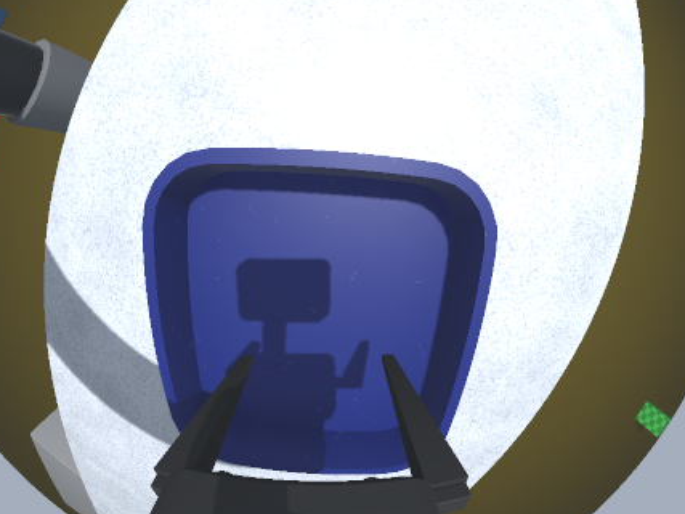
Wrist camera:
For the log: distance between the tray near (315,296) and the point at (326,325)? Answer: 2.1cm
What's the distance from my viewpoint to the point at (326,325)? Answer: 18.6cm
For this photo, is the point at (600,426) or the tray near (315,296) closer to the camera? Answer: the tray near (315,296)
In three-dimensional space, how far apart are the point at (490,12) and the point at (68,187)? Answer: 37.2cm
The point at (68,187) is how far from the camera? Answer: 15.9cm
